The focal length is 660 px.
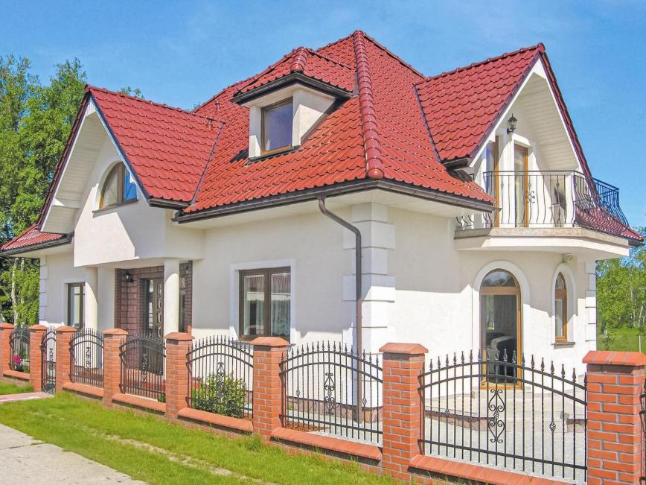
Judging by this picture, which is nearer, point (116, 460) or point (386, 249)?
point (116, 460)

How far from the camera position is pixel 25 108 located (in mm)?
29341

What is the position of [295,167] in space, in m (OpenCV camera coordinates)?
(-0.44, -1.18, 10.41)

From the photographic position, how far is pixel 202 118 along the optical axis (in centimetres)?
1449

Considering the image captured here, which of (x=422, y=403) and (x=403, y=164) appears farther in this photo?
(x=403, y=164)

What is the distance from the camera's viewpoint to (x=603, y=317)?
2515cm

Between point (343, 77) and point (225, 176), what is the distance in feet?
9.09

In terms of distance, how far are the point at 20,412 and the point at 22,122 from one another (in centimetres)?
2026

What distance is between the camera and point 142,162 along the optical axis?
1180cm

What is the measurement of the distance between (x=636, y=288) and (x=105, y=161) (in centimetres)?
1849

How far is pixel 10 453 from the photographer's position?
8.23 metres

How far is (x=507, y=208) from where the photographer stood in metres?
11.6

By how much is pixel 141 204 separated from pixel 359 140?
4851 mm

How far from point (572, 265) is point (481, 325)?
9.80 feet

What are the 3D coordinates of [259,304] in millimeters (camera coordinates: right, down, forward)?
(-1109, 1077, 11461)

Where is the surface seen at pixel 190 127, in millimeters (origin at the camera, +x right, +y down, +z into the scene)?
(-2824, -2454, 13988)

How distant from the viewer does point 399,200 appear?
931cm

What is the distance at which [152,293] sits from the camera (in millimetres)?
14604

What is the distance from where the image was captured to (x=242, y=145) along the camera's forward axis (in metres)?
12.9

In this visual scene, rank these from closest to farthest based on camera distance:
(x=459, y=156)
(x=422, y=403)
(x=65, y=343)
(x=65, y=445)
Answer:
(x=422, y=403), (x=65, y=445), (x=459, y=156), (x=65, y=343)

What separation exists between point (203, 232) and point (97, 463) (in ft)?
18.3

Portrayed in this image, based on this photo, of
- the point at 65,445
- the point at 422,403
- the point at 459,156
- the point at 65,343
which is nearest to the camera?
the point at 422,403
